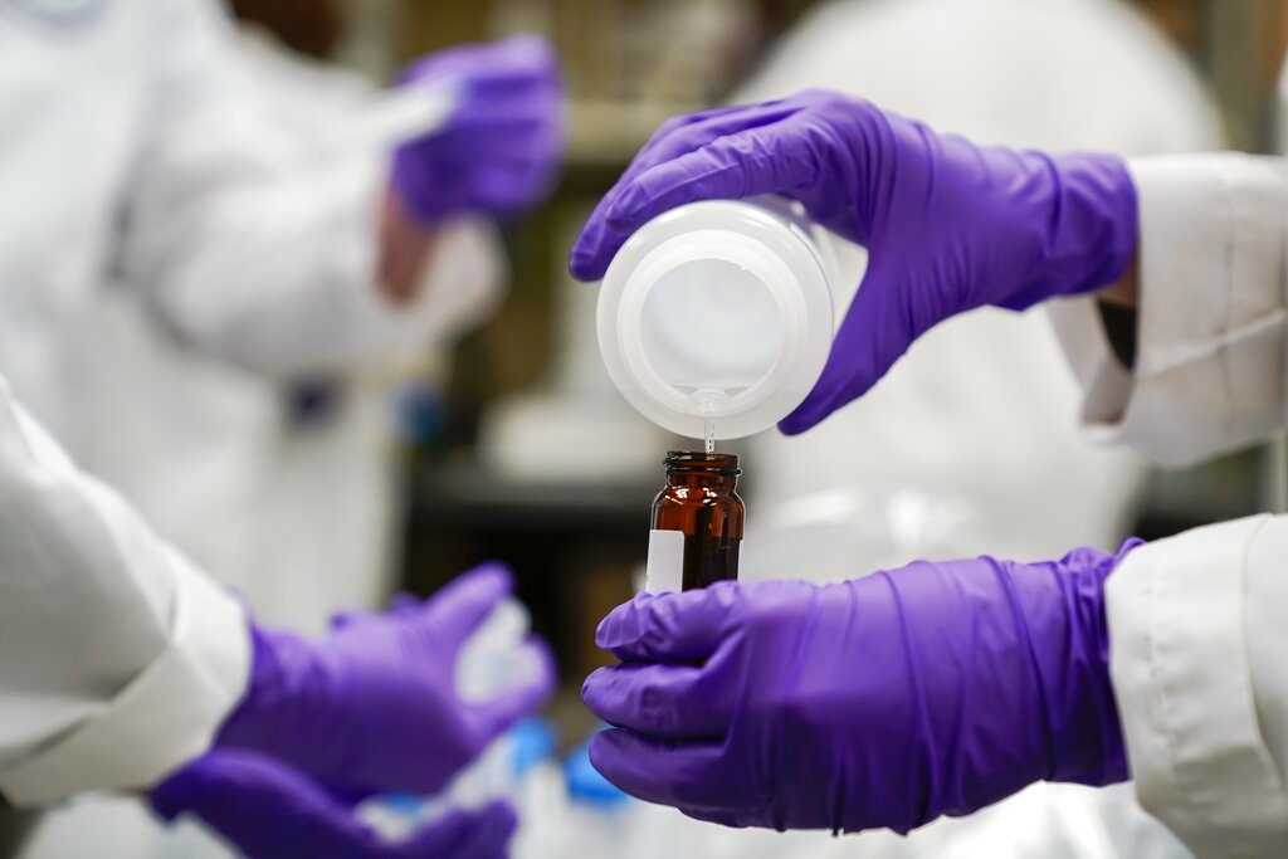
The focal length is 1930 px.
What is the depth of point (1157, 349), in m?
0.762
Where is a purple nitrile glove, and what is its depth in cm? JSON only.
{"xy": [888, 210], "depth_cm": 69.4}
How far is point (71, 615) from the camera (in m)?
0.662
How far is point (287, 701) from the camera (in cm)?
75.0
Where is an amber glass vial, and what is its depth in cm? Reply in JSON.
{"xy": [703, 515], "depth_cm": 61.0}
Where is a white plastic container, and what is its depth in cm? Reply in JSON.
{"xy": [717, 316], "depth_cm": 63.2}
